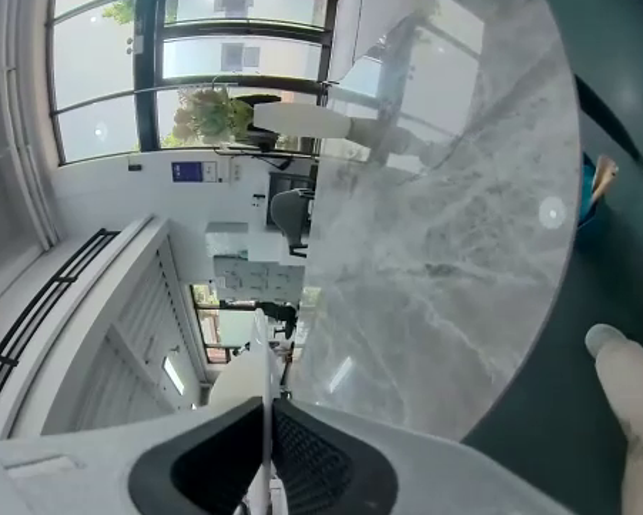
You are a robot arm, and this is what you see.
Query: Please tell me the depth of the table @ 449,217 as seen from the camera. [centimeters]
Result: Estimated at 23.1 cm.
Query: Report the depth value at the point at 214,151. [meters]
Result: 2.694 m or so.
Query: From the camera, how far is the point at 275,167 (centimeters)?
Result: I'd say 303.2 cm.
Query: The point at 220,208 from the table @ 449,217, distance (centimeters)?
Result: It comes to 342.7 cm.
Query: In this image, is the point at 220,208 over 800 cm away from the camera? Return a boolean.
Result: false
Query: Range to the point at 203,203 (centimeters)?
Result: About 300.3 cm from the camera.
